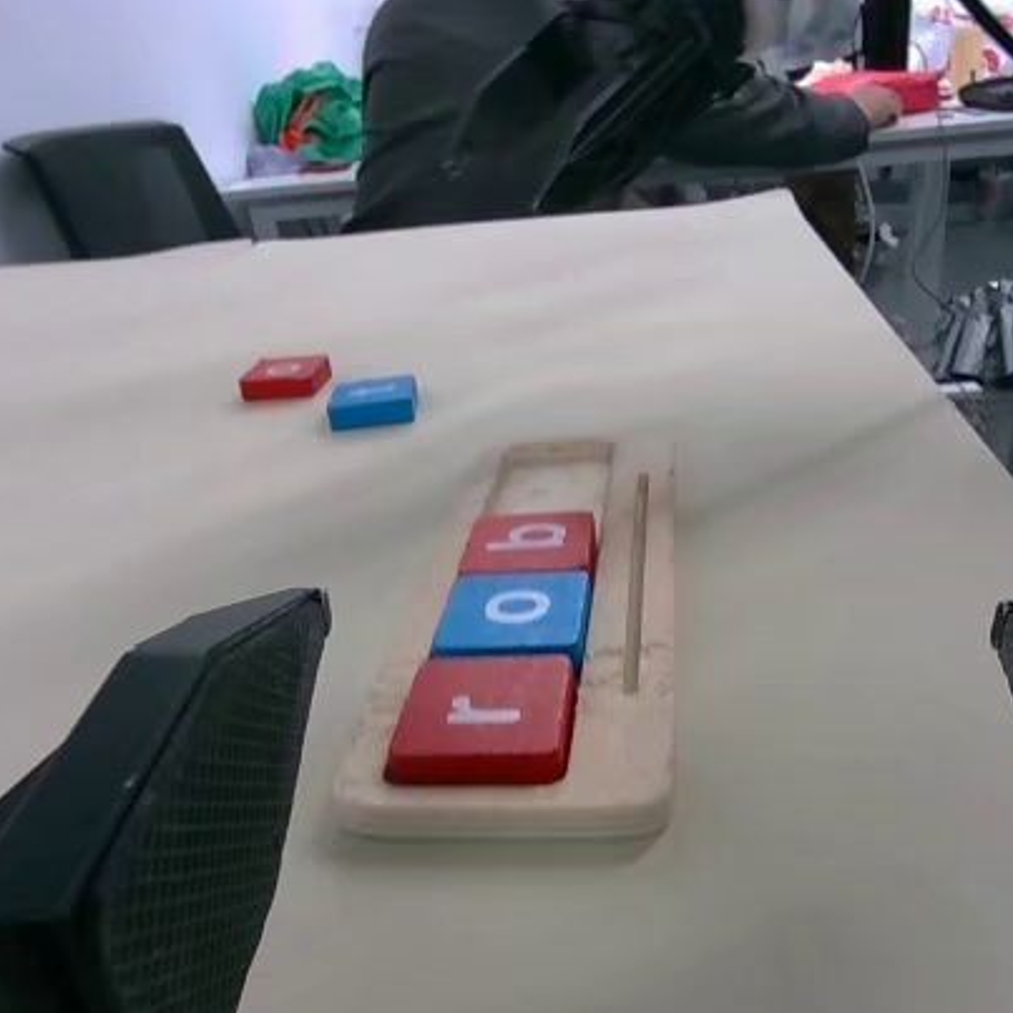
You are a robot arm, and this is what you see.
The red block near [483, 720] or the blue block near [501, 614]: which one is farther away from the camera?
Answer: blue block
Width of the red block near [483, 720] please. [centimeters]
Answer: 3.1
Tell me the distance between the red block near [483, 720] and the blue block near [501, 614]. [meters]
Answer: 0.036
